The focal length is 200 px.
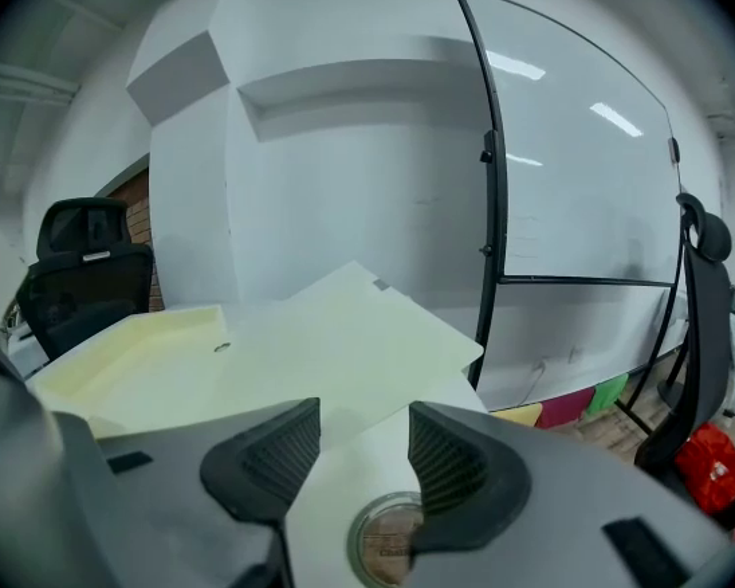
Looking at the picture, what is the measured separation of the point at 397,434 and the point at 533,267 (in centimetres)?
45.4

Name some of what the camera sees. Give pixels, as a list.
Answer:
- round cable grommet (390, 545)

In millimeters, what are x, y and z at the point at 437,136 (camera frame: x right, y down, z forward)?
(241, -538, 567)

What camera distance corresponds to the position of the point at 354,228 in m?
0.662

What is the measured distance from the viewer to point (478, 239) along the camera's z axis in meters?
0.653

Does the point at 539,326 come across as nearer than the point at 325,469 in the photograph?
No

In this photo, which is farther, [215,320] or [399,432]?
[215,320]

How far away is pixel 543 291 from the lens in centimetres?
67.6

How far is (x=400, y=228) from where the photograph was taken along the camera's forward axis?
65.6 centimetres

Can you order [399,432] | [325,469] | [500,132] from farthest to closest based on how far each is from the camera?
1. [500,132]
2. [399,432]
3. [325,469]

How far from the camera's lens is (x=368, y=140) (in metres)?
0.582

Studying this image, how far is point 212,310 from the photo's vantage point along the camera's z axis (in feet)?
1.063

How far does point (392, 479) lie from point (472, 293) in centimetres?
71.4

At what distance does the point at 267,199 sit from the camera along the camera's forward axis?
641 mm

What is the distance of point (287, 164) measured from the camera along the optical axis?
0.608 metres

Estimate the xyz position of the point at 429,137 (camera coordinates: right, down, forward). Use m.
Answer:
(0.213, -0.531, 0.570)

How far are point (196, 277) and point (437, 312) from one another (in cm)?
85.4

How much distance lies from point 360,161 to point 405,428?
718 millimetres
